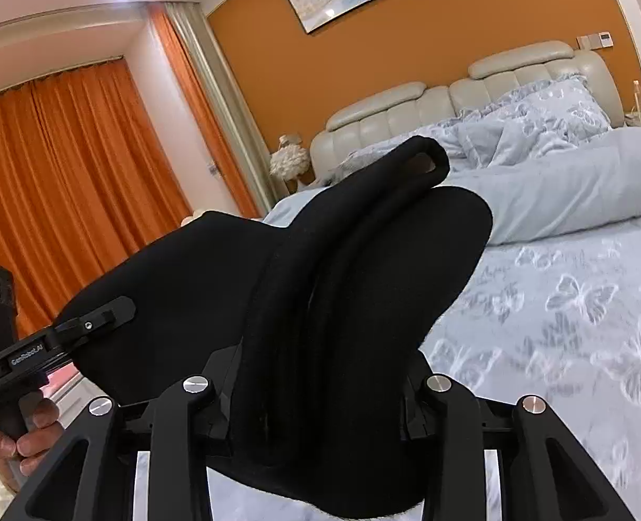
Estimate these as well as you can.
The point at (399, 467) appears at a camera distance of 7.4 cm.
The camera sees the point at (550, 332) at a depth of 43.8 cm.
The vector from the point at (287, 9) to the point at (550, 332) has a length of 231.6 cm.
